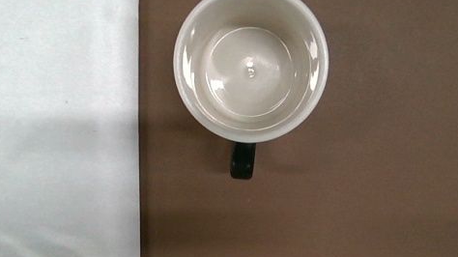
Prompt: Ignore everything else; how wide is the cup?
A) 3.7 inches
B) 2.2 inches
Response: A

